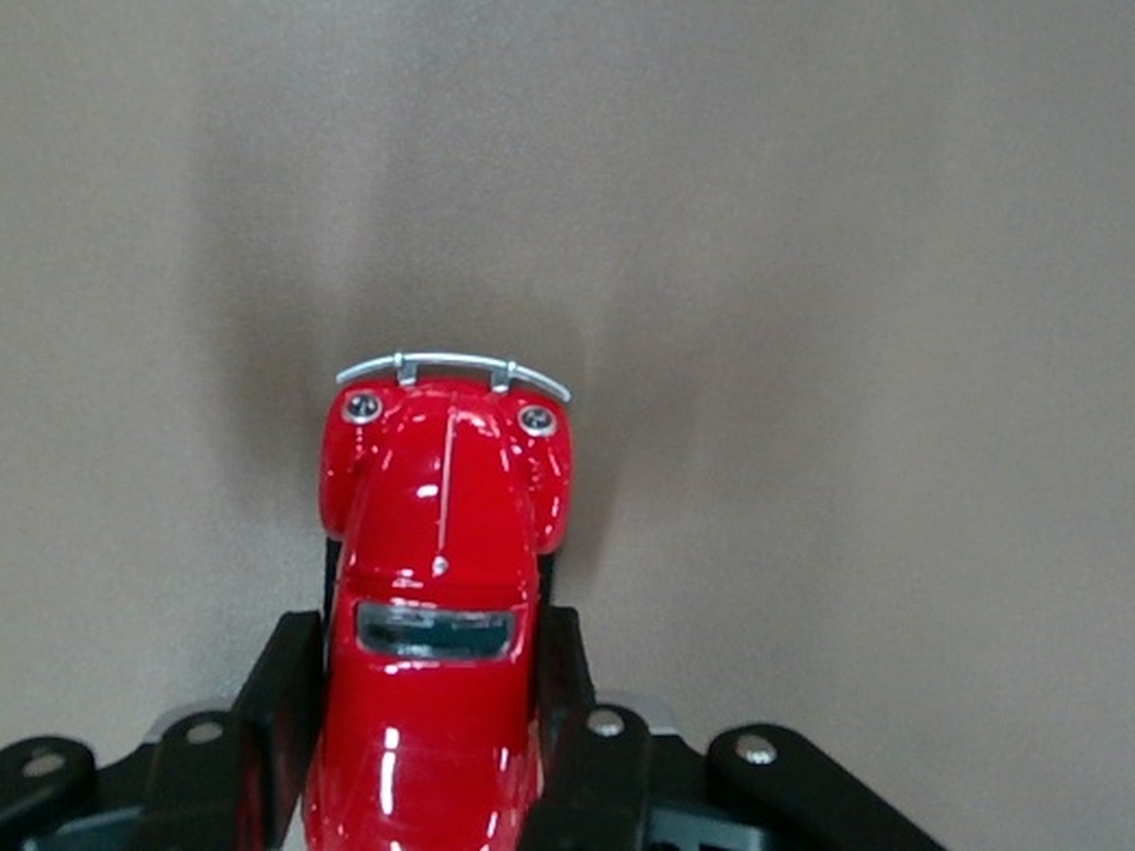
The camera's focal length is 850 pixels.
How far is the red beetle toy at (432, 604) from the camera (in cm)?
13.8
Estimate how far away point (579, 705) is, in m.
0.12
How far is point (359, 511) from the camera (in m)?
0.14
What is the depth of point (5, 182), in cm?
15.6
